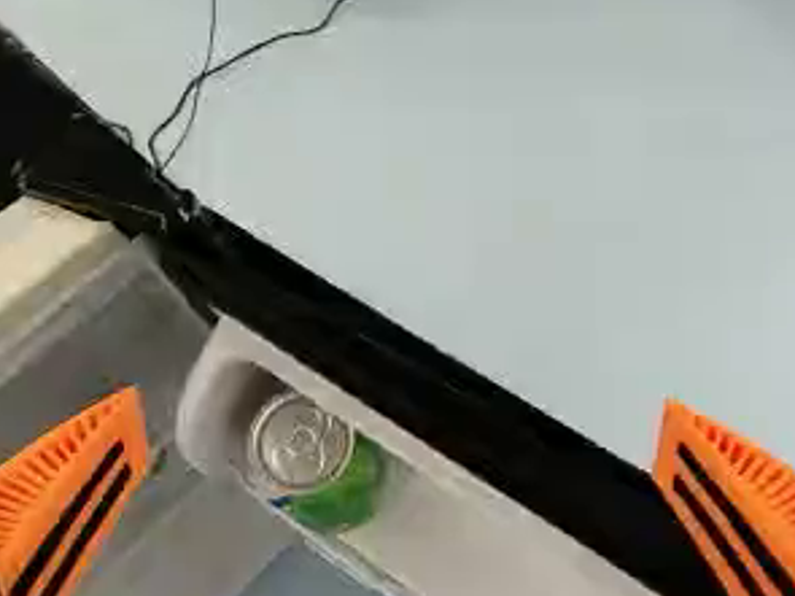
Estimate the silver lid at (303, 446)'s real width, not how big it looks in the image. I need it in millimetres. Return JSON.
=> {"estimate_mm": 50}
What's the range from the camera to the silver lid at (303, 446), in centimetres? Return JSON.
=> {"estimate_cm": 31.9}
